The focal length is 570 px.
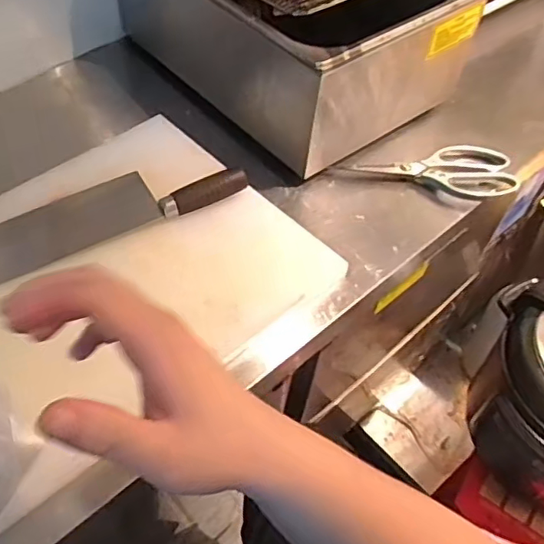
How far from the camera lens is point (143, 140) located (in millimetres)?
713

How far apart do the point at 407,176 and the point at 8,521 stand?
0.575 metres

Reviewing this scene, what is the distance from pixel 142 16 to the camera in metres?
0.841

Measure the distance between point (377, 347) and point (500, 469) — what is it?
43.5 cm

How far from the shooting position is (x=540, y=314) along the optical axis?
779 mm

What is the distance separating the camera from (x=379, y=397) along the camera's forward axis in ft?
3.966

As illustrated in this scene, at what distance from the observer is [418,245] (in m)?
0.662

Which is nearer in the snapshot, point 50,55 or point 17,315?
point 17,315

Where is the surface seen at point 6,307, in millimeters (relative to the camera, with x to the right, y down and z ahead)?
(-138, 18, 281)

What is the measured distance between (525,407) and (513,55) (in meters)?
0.674

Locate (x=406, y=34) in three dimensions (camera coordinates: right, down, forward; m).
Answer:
(0.144, -0.260, 0.649)

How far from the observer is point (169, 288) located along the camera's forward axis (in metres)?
0.587

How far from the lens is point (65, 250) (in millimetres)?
611

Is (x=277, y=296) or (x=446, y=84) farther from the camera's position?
(x=446, y=84)

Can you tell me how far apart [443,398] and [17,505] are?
97.0 cm

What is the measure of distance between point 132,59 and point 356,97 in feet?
1.193

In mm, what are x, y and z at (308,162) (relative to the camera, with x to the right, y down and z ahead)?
(41, -130, 687)

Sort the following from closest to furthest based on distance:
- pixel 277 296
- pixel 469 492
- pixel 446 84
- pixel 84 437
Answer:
pixel 84 437, pixel 277 296, pixel 446 84, pixel 469 492

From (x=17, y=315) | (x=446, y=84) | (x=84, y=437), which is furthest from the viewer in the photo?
(x=446, y=84)

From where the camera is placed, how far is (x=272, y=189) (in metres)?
0.708

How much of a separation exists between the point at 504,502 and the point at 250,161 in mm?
614

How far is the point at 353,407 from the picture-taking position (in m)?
1.201

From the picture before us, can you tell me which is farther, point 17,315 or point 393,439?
point 393,439
